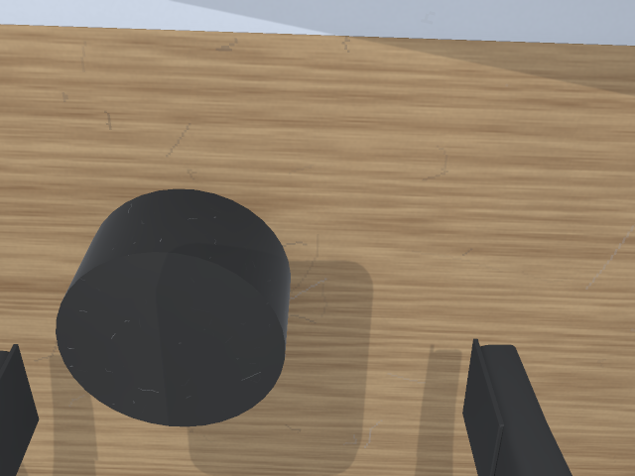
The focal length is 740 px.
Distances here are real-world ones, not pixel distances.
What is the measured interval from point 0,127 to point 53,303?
4.0 centimetres

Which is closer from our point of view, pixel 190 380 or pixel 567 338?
pixel 190 380

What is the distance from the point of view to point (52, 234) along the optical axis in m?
0.144

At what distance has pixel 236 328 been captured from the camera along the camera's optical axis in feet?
0.423

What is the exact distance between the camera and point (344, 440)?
0.572 feet

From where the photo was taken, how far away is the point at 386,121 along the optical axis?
0.130 metres

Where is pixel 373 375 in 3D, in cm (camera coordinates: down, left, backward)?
(3.0, -1.2, -16.3)

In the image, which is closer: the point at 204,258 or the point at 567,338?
the point at 204,258

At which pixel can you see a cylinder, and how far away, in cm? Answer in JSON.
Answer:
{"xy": [178, 309], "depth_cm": 12.7}

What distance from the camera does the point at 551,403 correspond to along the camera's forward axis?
16.7 cm

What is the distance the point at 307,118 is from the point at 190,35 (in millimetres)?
24

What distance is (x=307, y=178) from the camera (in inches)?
5.39

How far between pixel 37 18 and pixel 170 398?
0.071 meters

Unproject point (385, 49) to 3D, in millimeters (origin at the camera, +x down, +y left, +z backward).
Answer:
(-32, -11, -123)

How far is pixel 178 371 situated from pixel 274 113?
0.050m

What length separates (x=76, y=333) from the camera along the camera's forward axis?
130mm

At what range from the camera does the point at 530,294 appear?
0.150 metres
